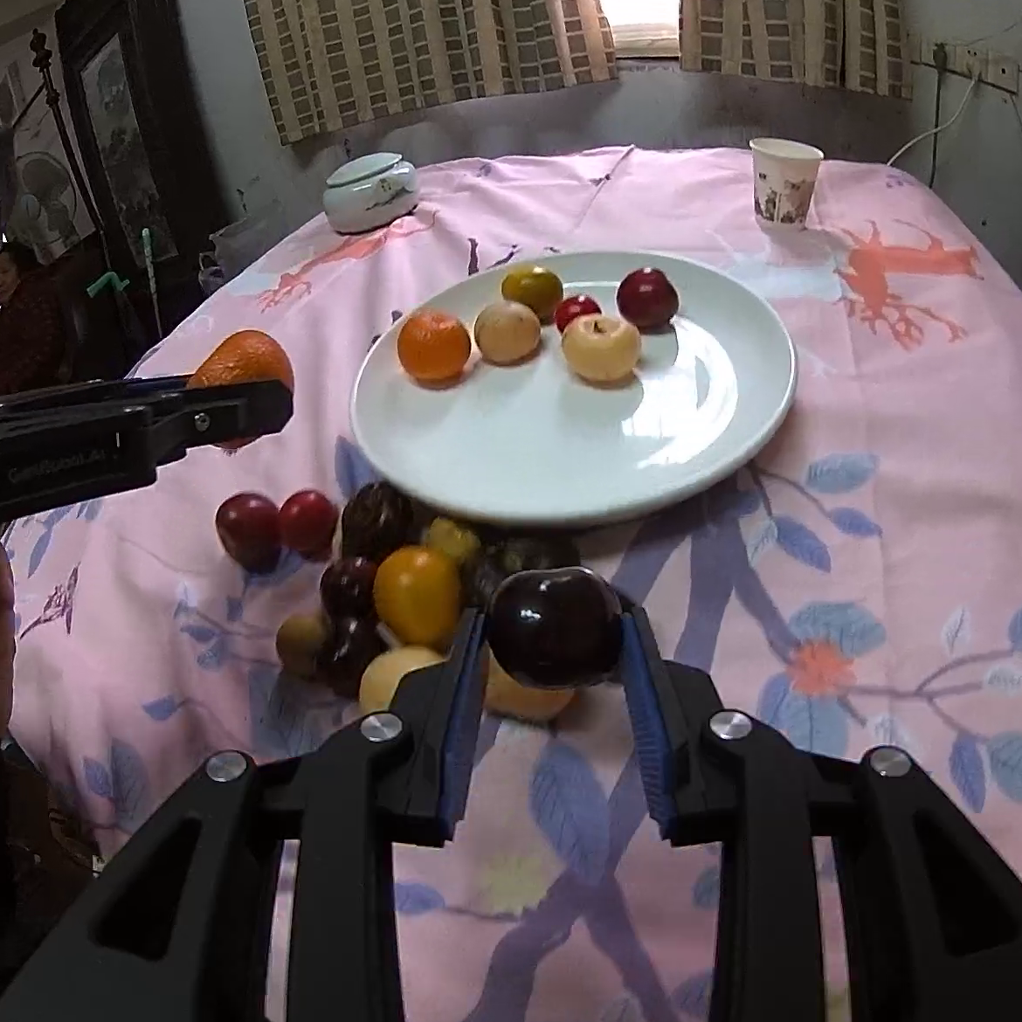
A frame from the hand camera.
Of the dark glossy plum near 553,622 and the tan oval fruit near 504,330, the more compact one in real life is the dark glossy plum.
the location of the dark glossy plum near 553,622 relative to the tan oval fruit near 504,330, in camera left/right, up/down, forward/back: 1.3in to the right, 5.0in down and 8.0in back
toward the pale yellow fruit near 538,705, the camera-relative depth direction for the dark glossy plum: farther
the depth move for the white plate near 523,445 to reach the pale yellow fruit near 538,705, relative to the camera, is closer
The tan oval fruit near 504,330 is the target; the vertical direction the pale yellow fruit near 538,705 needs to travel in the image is up.
